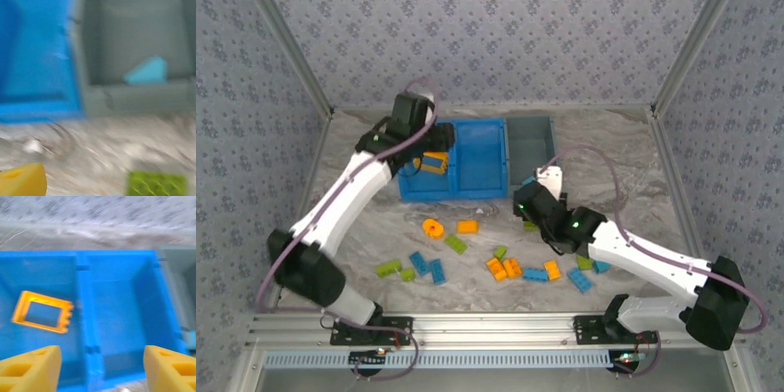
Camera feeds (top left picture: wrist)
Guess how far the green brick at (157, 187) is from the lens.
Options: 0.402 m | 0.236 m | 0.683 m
0.236 m
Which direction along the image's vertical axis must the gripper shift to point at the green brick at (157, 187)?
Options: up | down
down
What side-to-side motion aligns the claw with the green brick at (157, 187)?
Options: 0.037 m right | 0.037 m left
0.037 m right
